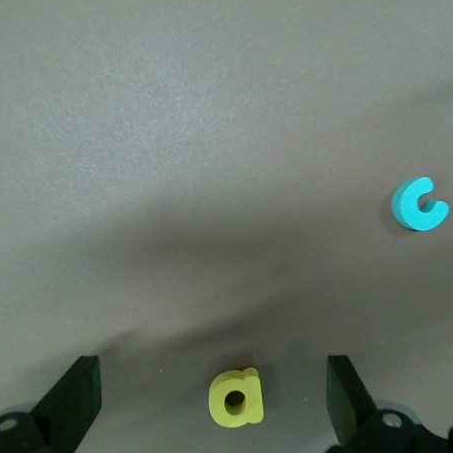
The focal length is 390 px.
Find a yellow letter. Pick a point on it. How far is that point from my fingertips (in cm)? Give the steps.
Where the fingertips would meet: pixel (214, 363), depth ≈ 16.4 cm
Yellow letter: pixel (234, 390), depth ≈ 18.3 cm
Forward = object depth − fingertip depth = 18.3 − 16.4 = 1.9 cm
Right of the fingertips ≈ 0.8 cm
Down from the fingertips ≈ 2.0 cm
Straight-line distance = √(forward² + right² + down²) = √(1.9² + 0.8² + 2.0²) = 2.9 cm
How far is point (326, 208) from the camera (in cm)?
18.1
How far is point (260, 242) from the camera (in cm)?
17.8
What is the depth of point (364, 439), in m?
0.096
